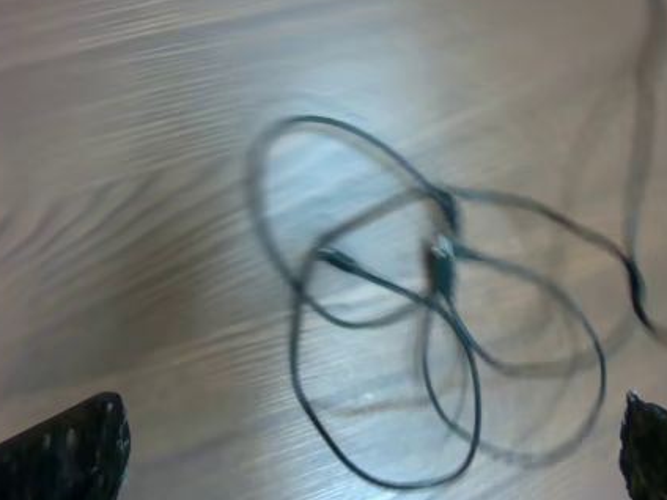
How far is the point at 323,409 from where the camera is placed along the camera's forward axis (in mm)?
392

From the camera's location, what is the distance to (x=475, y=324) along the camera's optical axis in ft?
1.33

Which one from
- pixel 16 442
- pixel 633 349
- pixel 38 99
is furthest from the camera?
pixel 633 349

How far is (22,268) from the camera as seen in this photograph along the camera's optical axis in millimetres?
359

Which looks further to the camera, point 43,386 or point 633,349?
point 633,349

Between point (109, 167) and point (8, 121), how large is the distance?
67mm

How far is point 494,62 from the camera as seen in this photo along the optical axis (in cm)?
39.1

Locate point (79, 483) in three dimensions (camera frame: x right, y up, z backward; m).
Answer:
(-0.040, -0.037, -0.085)

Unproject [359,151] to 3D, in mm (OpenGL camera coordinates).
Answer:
(20, 74, -382)

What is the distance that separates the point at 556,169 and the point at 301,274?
224 millimetres

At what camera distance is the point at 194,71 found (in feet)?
1.19

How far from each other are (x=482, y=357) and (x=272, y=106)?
0.25 metres

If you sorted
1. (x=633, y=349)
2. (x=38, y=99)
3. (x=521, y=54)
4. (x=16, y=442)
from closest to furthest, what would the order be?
(x=16, y=442) → (x=38, y=99) → (x=521, y=54) → (x=633, y=349)

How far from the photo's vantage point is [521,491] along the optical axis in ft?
1.38

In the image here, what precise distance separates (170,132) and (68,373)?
179 mm

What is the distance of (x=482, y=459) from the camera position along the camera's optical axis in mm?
413

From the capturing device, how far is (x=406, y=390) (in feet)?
1.31

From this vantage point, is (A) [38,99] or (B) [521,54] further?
(B) [521,54]

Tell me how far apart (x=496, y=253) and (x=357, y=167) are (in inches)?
5.18

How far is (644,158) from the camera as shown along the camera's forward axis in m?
0.41

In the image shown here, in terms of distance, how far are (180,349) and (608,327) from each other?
34.8 centimetres

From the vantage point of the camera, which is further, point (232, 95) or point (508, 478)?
point (508, 478)

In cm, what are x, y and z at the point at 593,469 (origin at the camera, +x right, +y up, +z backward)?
(22.8, -19.2, -42.8)
